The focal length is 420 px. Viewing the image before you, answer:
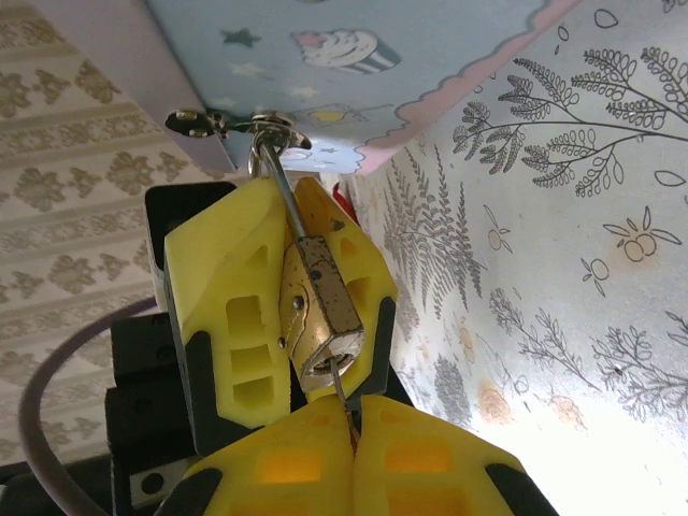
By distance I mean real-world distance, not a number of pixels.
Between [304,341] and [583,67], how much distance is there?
0.298 ft

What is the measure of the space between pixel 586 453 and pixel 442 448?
8.9cm

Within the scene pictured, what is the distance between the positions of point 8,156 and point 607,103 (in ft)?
2.572

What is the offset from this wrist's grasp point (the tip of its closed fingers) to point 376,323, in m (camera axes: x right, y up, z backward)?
(0.007, 0.017, -0.025)

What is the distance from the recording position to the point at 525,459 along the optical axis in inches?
6.74

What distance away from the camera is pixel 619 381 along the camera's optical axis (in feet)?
0.356

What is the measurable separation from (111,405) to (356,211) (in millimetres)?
309

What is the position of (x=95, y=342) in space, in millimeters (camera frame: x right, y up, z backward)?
(-441, -148, -727)

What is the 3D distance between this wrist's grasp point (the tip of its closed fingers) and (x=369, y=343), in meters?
0.029

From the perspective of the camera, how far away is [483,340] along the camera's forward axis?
7.38 inches

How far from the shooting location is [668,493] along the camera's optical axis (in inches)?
3.97

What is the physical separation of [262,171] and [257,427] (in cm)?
7.2

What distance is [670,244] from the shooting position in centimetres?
8.6

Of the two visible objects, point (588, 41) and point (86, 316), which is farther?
point (86, 316)

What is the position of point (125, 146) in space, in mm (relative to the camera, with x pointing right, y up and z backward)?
(-347, 173, -651)

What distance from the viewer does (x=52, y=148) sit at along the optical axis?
631mm

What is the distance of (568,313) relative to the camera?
0.124 metres

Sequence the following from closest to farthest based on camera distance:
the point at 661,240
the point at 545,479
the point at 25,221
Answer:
the point at 661,240
the point at 545,479
the point at 25,221

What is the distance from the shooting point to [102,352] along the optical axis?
734mm

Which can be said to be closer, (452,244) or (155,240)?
(155,240)

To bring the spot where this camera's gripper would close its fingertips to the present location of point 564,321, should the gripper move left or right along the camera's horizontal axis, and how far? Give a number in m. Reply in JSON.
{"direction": "right", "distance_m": 0.065}

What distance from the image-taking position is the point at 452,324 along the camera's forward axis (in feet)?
0.728

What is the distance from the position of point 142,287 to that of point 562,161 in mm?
729

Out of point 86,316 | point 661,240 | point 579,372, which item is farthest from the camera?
point 86,316

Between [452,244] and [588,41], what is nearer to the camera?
[588,41]

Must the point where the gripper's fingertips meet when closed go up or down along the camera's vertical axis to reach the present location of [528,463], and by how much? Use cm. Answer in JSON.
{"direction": "down", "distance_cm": 4.8}

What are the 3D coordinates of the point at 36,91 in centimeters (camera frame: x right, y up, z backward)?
(-45.6, 24.3, -60.8)
